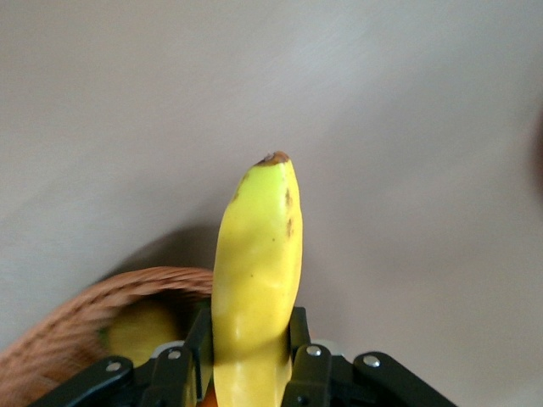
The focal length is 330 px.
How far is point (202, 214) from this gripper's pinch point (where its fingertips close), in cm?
15.9

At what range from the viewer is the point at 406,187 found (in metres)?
0.314

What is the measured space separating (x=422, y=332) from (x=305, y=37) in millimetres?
317

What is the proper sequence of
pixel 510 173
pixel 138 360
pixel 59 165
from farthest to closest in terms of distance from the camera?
pixel 510 173, pixel 59 165, pixel 138 360

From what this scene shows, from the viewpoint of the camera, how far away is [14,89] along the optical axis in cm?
27.0

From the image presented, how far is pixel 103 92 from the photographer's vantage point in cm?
27.6

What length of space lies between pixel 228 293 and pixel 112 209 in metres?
0.206

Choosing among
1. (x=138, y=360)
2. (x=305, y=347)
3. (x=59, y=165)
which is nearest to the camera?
(x=305, y=347)

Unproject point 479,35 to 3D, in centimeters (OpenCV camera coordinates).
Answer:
(18.3, -15.1, 28.9)

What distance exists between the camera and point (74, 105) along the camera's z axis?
27.6cm

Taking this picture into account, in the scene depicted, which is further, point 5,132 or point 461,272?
point 461,272

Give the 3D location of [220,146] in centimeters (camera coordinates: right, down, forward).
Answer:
(-4.7, -5.2, 29.2)

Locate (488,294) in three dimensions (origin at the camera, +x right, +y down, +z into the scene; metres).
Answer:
(0.228, 0.095, 0.345)

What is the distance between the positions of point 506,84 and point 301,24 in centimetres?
19.7

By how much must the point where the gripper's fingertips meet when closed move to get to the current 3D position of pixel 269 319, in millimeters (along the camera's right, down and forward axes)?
(9, -12, -28)

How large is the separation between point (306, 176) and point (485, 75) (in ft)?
0.615

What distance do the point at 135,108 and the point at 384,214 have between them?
0.247 m

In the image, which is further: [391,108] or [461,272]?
[461,272]

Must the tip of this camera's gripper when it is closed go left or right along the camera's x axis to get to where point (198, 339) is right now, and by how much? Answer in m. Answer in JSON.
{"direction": "left", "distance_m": 0.019}

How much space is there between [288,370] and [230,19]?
264 mm

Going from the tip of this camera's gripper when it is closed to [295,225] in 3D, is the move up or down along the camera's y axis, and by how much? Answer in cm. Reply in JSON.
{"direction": "up", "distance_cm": 5.1}

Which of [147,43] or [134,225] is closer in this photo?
[147,43]

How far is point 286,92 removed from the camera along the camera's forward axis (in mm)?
287

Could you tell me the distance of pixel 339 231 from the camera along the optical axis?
31.8 cm

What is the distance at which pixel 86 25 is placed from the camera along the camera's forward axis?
0.264 meters

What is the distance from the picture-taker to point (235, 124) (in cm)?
28.9

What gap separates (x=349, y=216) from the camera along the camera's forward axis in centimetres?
31.5
